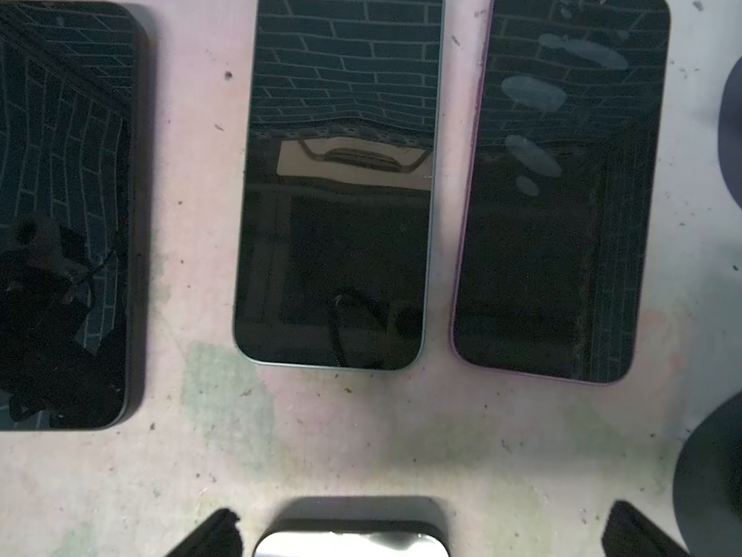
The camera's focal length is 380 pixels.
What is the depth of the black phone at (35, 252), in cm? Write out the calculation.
Real size ≈ 14.9 cm
Opposite edges: (31, 429), (42, 1)
Apparent size = √((42 - 31)² + (429 - 1)²) = 428 px
Distance from the camera = focal length × real size / apparent size = 380 × 14.9 / 428 = 13.2 cm
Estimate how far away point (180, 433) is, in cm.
14.2
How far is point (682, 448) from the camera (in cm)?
15.0
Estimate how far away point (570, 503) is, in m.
0.147
